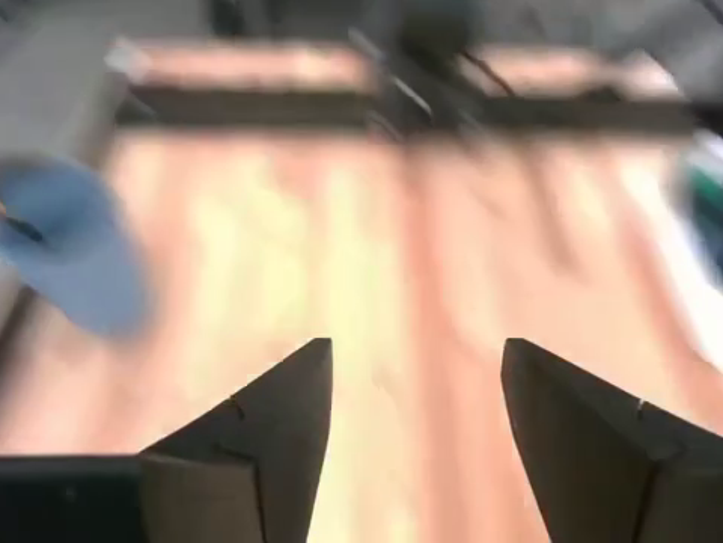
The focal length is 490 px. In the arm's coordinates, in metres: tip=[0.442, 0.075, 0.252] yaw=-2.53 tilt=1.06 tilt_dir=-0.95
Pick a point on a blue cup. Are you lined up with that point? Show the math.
Blue cup: at (80, 266)
Spot straight below the gripper: below the image
Gap right in the image ≈ -0.206 m
Gap up in the image ≈ 0.149 m
Image right, in the arm's axes = (cos(yaw), sin(yaw)) = (cos(-2.53), sin(-2.53)) = (-0.819, -0.574)
Image up, in the arm's axes = (-sin(yaw), cos(yaw)) = (0.574, -0.819)
Move = gap right * image right + gap up * image up = -0.206 * (-0.819, -0.574) + 0.149 * (0.574, -0.819) = (0.254, -0.004) m
Target = tip + move = (0.442, 0.075) + (0.254, -0.004) = (0.696, 0.071) m
Distance to move = sqrt(0.254^2 + (-0.004)^2) = 0.254 m
Lined up (within 0.02 m)? 0.254 >= 0.02, so no
